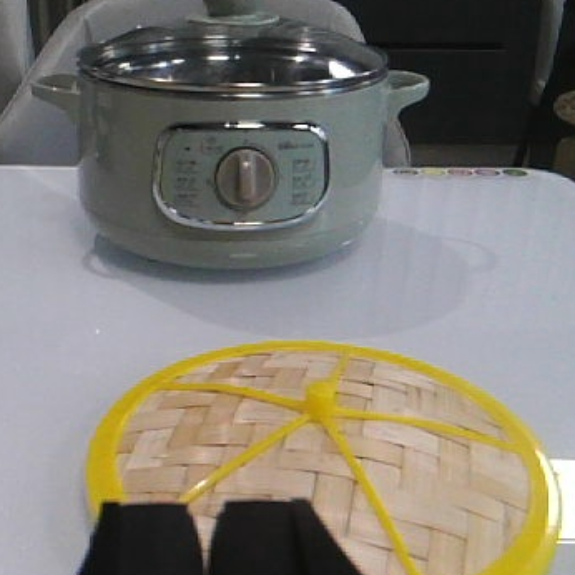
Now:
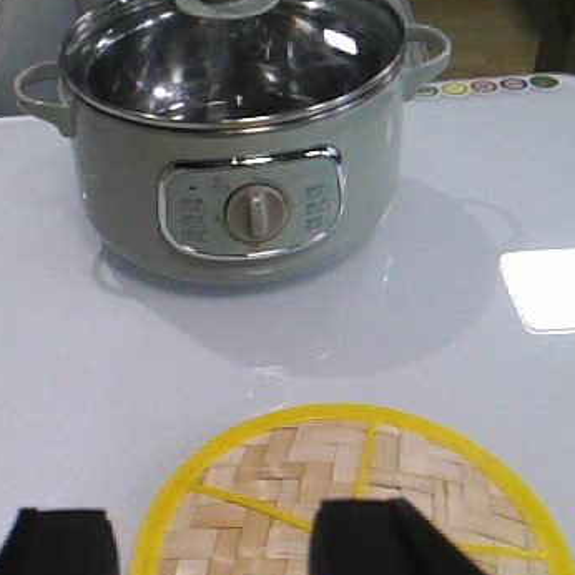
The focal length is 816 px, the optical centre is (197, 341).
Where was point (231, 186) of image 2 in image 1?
[224, 149]
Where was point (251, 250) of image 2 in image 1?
[239, 218]
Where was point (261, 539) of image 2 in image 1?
[230, 411]
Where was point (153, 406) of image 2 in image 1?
[130, 348]
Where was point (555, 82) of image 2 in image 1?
[525, 173]
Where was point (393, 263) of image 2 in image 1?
[373, 271]
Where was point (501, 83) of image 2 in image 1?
[475, 171]
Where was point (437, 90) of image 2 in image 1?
[417, 172]
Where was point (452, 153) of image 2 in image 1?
[431, 209]
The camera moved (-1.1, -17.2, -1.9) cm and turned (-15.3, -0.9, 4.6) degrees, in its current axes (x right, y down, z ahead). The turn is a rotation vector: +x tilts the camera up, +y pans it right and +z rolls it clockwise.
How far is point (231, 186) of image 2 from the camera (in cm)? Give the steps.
In image 1: (224, 149)
Lens distortion: small
Corrected for the turn = (224, 149) rotated by (15.3, 0.9, -4.6) degrees = (214, -105)
Parallax in y = -105 - 186 = -291 px
Pixels from centre = -105 - 341 = -446 px
Depth = (focal length * move down - pixels from centre * move ahead) / parallax = (816 * (-17.2) - (-446) * (-1.9)) / (-291) = (-14035.2 - 847.4) / (-291) = -14882.6 / (-291) = 51.1 cm
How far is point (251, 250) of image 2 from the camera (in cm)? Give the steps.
In image 1: (239, 218)
Lens distortion: small
Corrected for the turn = (239, 218) rotated by (15.3, 0.9, -4.6) degrees = (236, -24)
Parallax in y = -24 - 250 = -274 px
Pixels from centre = -24 - 341 = -365 px
Depth = (focal length * move down - pixels from centre * move ahead) / parallax = (816 * (-17.2) - (-365) * (-1.9)) / (-274) = (-14035.2 - 693.5) / (-274) = -14728.7 / (-274) = 53.8 cm
